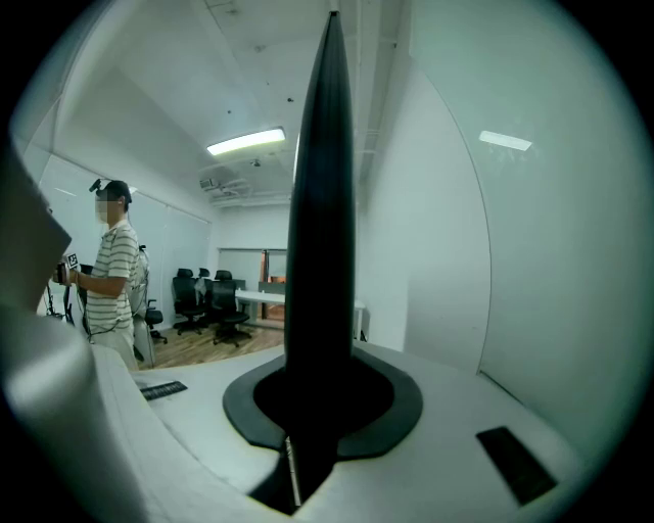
Input: Give me the depth of the spot at pixel column 248, row 183. In m, please.
Output: Its depth is about 3.08 metres.
Input: What depth would a depth sensor at the camera report for the spot at pixel column 463, row 277, in m?
Output: It's roughly 0.57 metres from the lens.
Input: camera to the spot at pixel column 257, row 224 distance pls
In m, please.
Output: Roughly 3.38 metres from the viewpoint.
